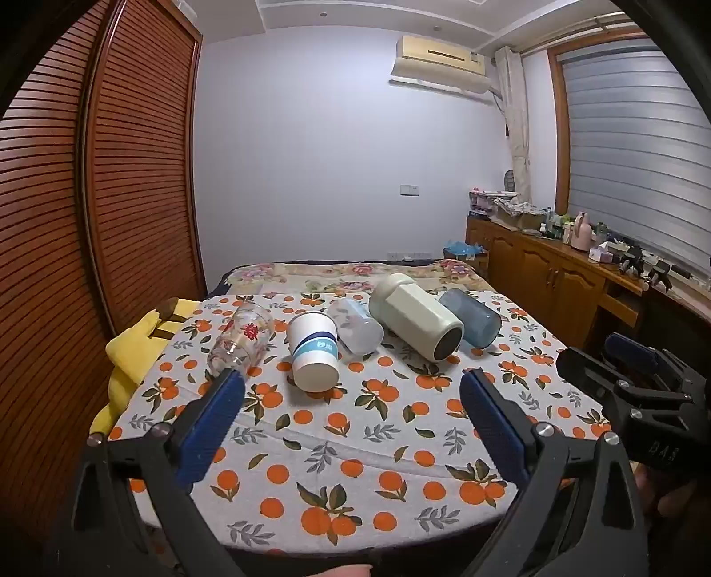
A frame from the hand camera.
Suppose the blue-grey cup @ <470, 318> gets towed away from the frosted plastic cup @ <356, 324>. Which side of the blue-grey cup @ <470, 318> is at the back, right or left?
Options: right | left
left
If a laser dot intended for the blue-grey cup @ <470, 318> fell on the frosted plastic cup @ <356, 324>, would the dot be off to the left or right of where it should be?
Options: left | right
left
